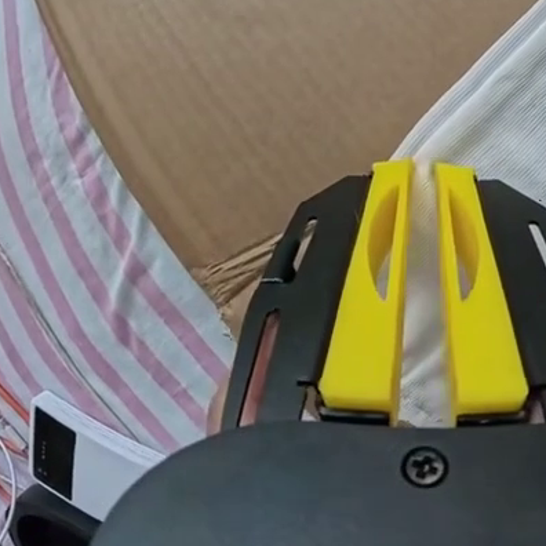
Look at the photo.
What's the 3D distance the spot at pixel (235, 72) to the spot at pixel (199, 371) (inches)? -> about 9.2 inches
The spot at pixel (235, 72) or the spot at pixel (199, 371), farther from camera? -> the spot at pixel (199, 371)
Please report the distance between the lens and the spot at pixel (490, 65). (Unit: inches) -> about 8.4 inches
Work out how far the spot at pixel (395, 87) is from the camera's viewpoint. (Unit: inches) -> about 9.4 inches
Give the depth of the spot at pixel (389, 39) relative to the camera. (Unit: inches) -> about 9.2 inches
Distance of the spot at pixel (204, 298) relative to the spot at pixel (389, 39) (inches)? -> about 9.4 inches
